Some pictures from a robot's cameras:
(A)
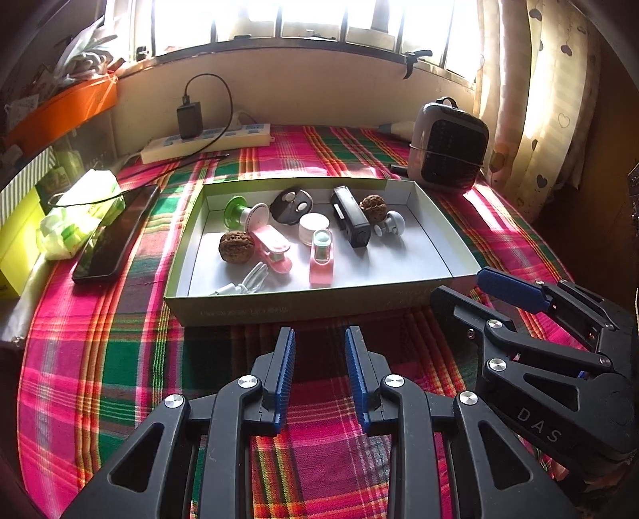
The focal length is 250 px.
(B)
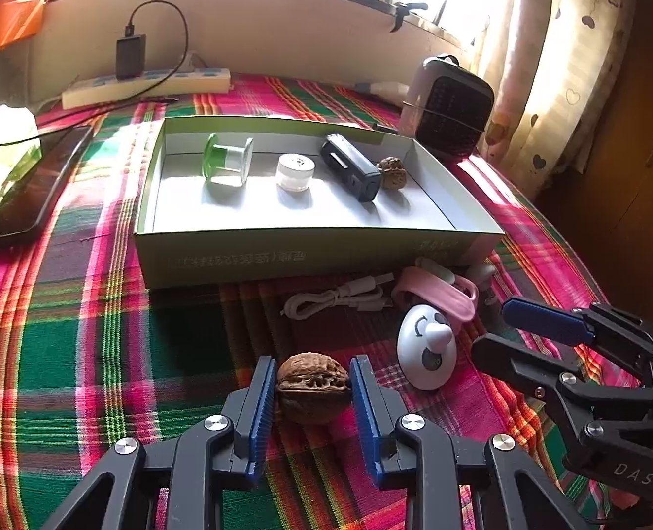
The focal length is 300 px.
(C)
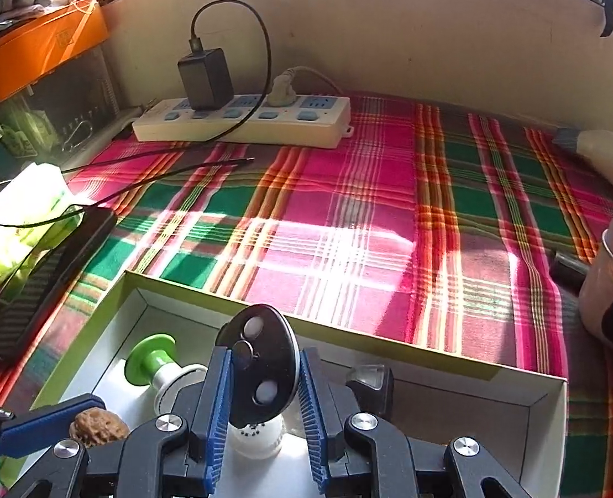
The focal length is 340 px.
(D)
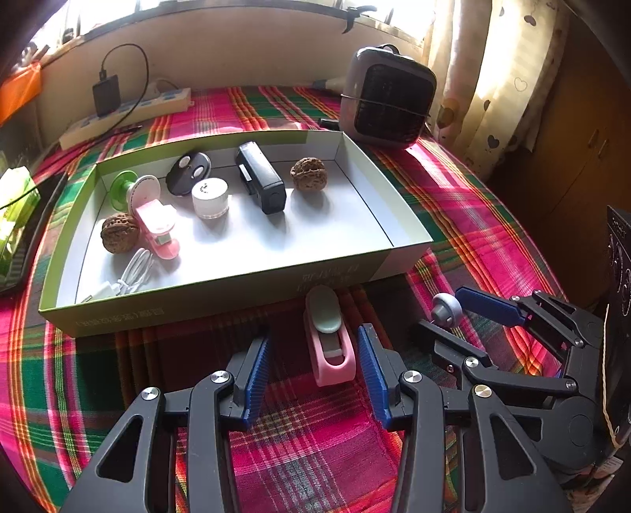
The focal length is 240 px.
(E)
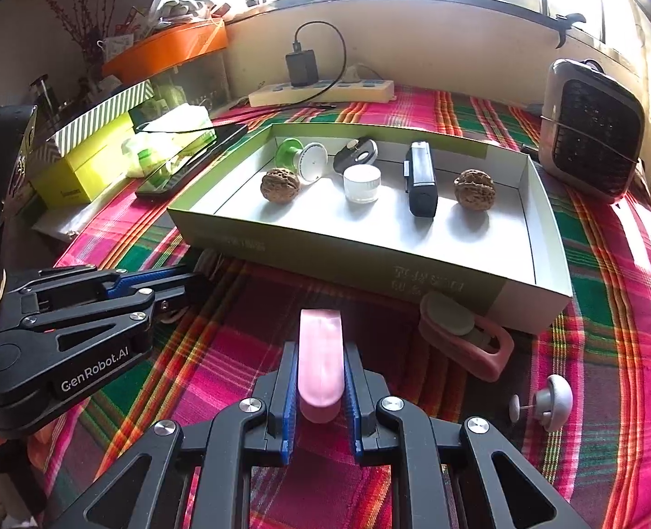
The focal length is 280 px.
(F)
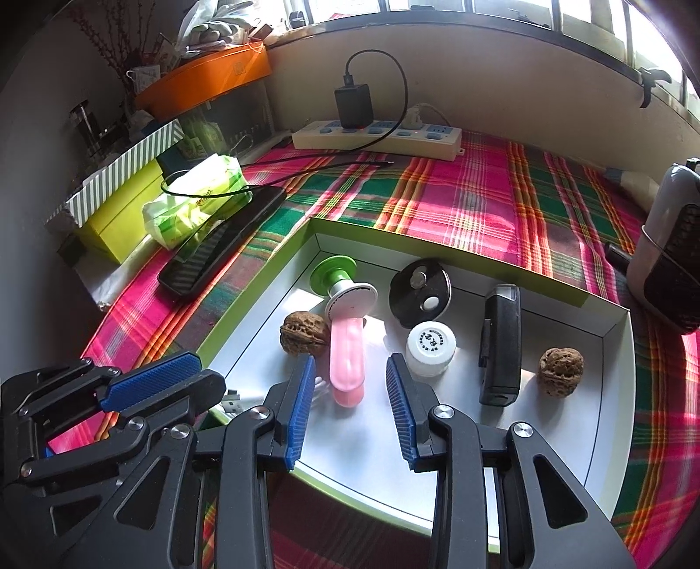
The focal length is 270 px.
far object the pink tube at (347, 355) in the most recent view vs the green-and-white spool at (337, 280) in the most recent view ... green-and-white spool
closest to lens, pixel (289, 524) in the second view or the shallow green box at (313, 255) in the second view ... pixel (289, 524) in the second view
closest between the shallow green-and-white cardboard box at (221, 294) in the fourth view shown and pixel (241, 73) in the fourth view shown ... shallow green-and-white cardboard box at (221, 294) in the fourth view shown
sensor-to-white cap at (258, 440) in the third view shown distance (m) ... 0.124
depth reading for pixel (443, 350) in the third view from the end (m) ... 0.113
